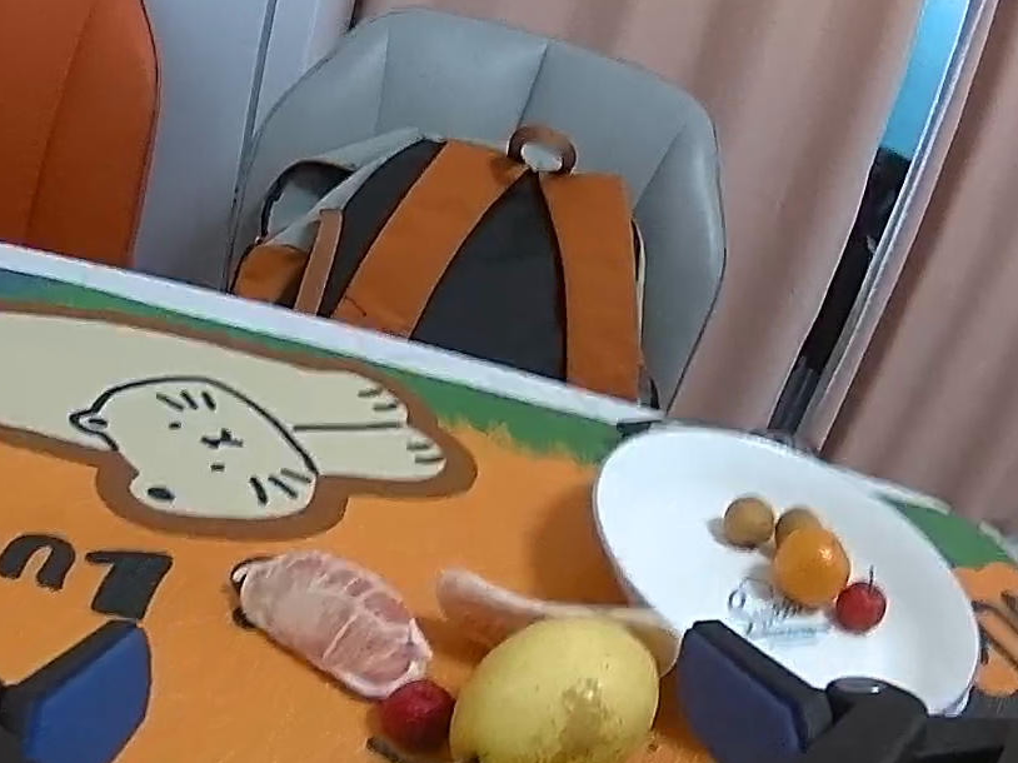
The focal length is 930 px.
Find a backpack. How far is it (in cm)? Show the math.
Pixel: (505, 257)
Opposite edges: (277, 180), (641, 278)
Size in the image = √((641 − 277)² + (278 − 180)²) = 377 px
Real size ≈ 34.7 cm
Distance = focal length × real size / size in the image = 930 × 34.7 / 377 = 85.6 cm
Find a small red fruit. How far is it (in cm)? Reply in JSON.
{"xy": [861, 607], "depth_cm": 41.5}
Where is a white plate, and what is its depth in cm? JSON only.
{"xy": [665, 488], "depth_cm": 45.9}
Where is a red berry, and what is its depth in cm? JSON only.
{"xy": [415, 714], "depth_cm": 30.9}
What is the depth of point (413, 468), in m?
0.468
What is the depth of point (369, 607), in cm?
34.2
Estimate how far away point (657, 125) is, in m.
0.864
